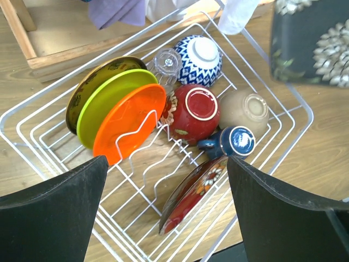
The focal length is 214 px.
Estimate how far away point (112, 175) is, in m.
0.38
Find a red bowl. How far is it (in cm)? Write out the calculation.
Pixel: (199, 106)
Edge pixels: (174, 90), (207, 136)
Apparent size = √((207 − 174)² + (136 − 90)²) = 57 px
Actual size ≈ 9.9 cm
Depth = focal length × actual size / apparent size = 214 × 9.9 / 57 = 37.2 cm
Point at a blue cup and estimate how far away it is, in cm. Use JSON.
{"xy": [237, 140], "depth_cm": 34.5}
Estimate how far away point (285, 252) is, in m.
0.07
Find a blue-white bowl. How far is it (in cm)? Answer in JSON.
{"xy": [199, 57], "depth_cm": 39.8}
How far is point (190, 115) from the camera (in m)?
0.35
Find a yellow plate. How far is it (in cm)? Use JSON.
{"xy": [106, 100], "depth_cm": 30.1}
